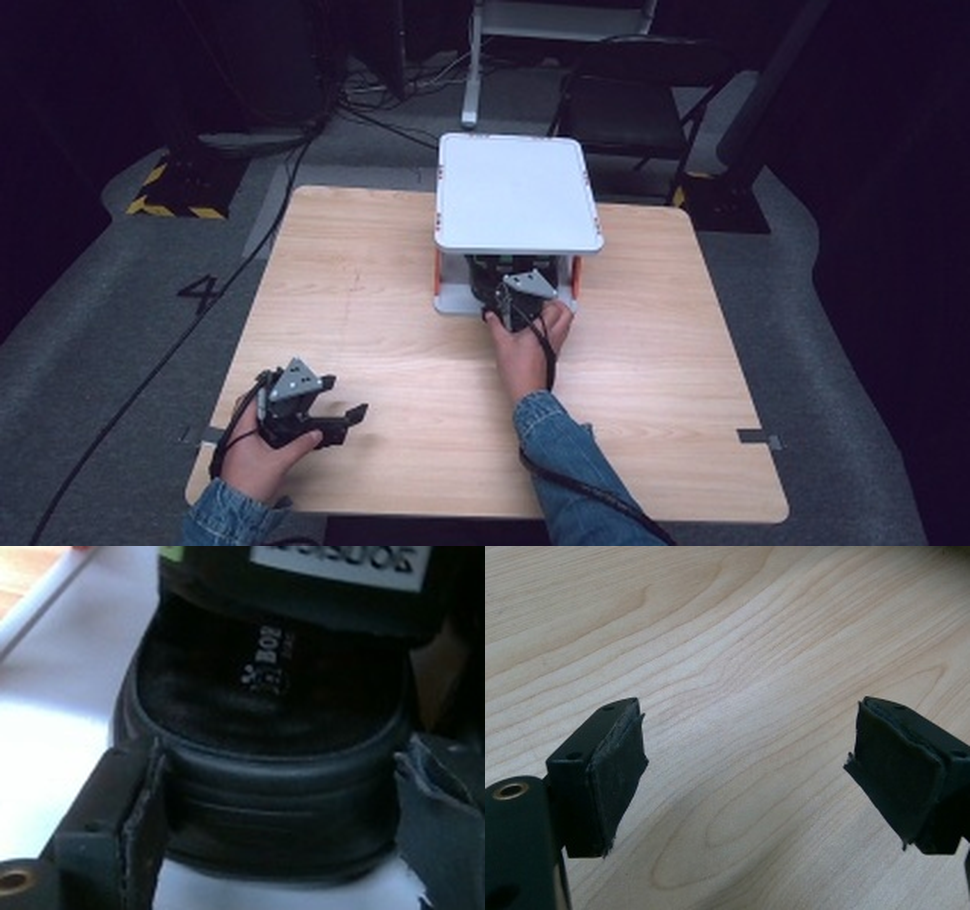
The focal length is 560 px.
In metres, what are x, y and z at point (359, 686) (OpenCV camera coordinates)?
(0.025, -0.009, 0.119)

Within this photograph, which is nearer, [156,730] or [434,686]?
[156,730]

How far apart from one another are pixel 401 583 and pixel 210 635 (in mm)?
48

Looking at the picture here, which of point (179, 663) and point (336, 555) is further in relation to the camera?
point (179, 663)

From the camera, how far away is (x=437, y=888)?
3.31 inches

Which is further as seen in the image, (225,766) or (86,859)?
(225,766)

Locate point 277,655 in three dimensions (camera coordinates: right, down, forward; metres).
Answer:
(0.007, -0.015, 0.121)

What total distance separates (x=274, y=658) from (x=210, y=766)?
32mm

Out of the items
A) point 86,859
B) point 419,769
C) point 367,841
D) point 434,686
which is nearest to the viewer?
point 86,859

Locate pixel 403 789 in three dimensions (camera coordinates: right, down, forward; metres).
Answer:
(0.027, 0.010, 0.093)

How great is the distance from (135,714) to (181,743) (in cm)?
1.6

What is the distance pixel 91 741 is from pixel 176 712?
0.163 ft

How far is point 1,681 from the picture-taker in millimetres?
168

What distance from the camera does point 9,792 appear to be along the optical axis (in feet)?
0.459

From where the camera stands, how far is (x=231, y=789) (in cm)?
10.3

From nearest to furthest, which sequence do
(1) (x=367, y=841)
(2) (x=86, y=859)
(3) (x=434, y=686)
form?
1. (2) (x=86, y=859)
2. (1) (x=367, y=841)
3. (3) (x=434, y=686)

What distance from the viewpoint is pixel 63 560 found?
217mm

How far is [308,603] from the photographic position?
0.299ft

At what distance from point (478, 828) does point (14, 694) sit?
0.136m

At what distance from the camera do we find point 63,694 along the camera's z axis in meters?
0.165

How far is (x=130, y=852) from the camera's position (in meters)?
0.069

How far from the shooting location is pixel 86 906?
0.225ft

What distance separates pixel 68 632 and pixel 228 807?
0.112 metres
